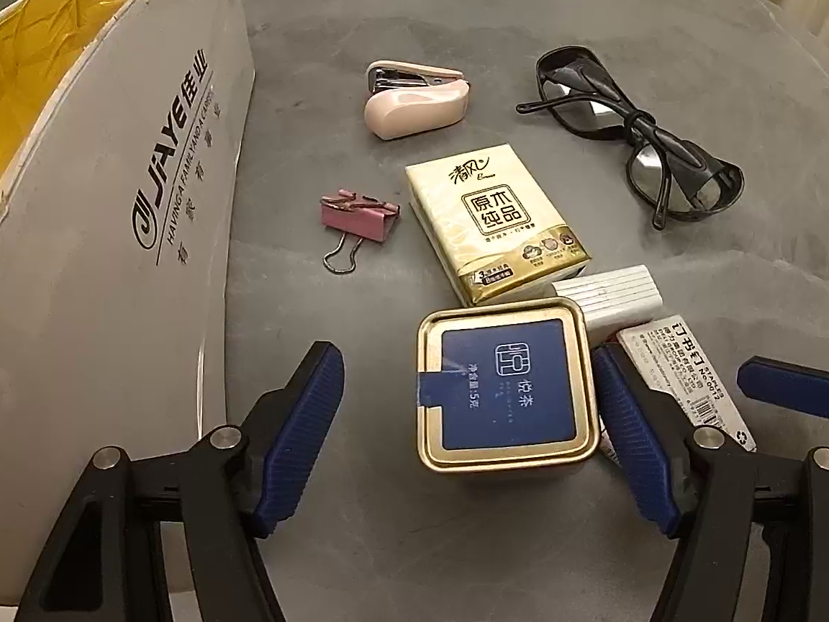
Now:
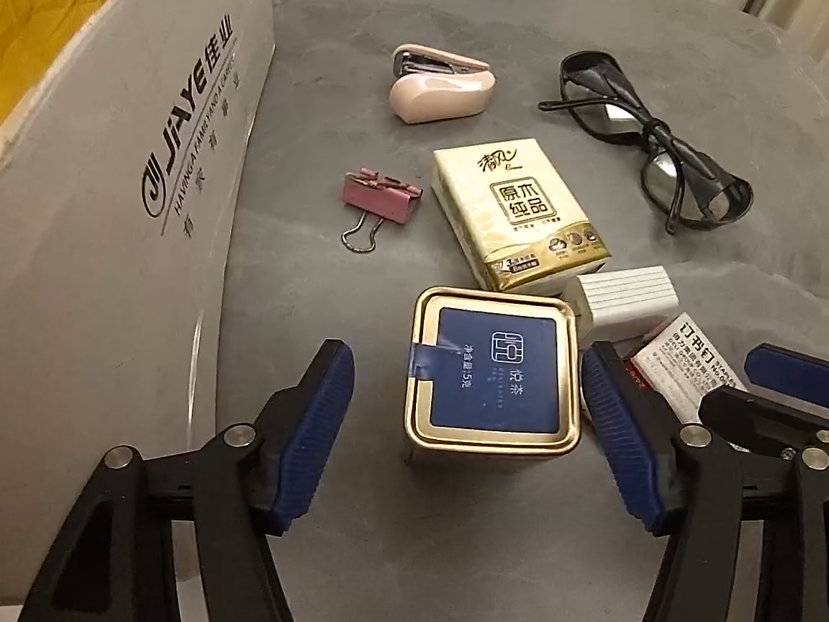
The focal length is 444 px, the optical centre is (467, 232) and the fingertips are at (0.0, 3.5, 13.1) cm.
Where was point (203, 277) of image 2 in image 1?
[202, 302]
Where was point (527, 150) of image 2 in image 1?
[500, 156]
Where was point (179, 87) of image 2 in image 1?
[159, 125]
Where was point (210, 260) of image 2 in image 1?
[208, 286]
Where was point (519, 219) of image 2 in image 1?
[491, 229]
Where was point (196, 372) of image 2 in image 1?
[203, 394]
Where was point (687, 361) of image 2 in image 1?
[680, 364]
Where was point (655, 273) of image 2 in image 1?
[637, 274]
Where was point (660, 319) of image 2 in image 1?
[643, 321]
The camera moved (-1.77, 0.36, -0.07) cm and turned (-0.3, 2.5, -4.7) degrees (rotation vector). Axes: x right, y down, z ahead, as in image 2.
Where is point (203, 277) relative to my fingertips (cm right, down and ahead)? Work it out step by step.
Match in image 1: (202, 302)
Lens distortion: too large to triangulate
Estimated depth: about 14.1 cm
Right of the camera: about -9.7 cm
Down from the camera: about 1.6 cm
Offset = (right, down, depth) - fingertips = (-9.7, 1.6, 14.1) - (0.0, 3.5, 13.1) = (-9.7, -1.9, 1.0) cm
Would the fingertips close on that exact spot? no
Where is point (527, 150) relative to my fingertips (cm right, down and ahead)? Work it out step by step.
Match in image 1: (500, 156)
Lens distortion: small
With the camera's turn undone = (500, 156) rotated by (0.3, -2.5, 4.7) degrees = (487, 156)
Parallax in x = 487 - 527 = -40 px
Pixels from centre = 487 - 467 = 20 px
Depth = (focal length * move right - pixels from centre * move ahead) / parallax = (444 * (-1.77) - 20 * (-0.07)) / (-40) = (-785.88 - (-1.4)) / (-40) = -784.48 / (-40) = 19.6 cm
Right of the camera = (x - centre x) * depth / focal length = (527 - 467) * 19.6 / 444 = 2.6 cm
Down from the camera = (y - centre y) * depth / focal length = (150 - 232) * 19.6 / 444 = -3.6 cm
Offset = (right, down, depth) - fingertips = (2.6, -3.6, 19.6) - (0.0, 3.5, 13.1) = (2.6, -7.1, 6.5) cm
Would the fingertips close on that exact spot? no
